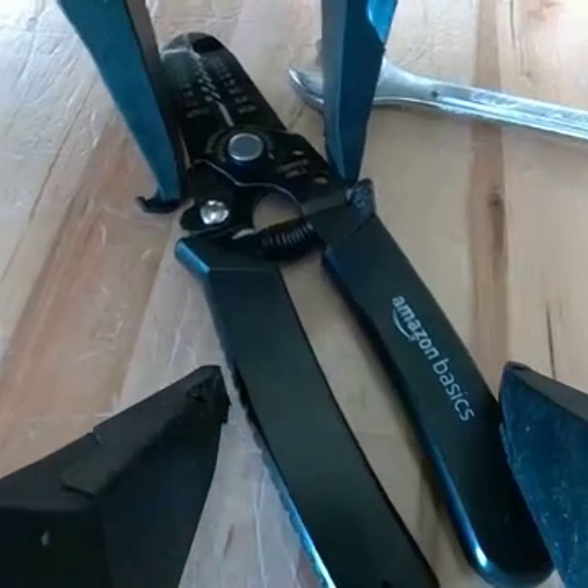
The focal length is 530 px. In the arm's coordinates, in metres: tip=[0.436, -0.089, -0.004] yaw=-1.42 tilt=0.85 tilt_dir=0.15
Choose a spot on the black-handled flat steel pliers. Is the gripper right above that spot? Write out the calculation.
Black-handled flat steel pliers: at (410, 327)
Where the gripper would land: (366, 396)
Error right in the image ≈ 0.010 m
Error up in the image ≈ 0.013 m
Image right, in the arm's axes = (cos(yaw), sin(yaw)) = (cos(-1.42), sin(-1.42)) = (0.150, -0.989)
Image up, in the arm's axes = (-sin(yaw), cos(yaw)) = (0.989, 0.150)
Move = error right · image right + error up · image up = 0.010 · (0.150, -0.989) + 0.013 · (0.989, 0.150) = (0.014, -0.008) m
Goal = tip + move = (0.436, -0.089) + (0.014, -0.008) = (0.450, -0.097) m
Length of the move = √(0.014² + (-0.008)²) = 0.016 m
Lined up (within 0.02 m)? 0.016 < 0.02, so yes
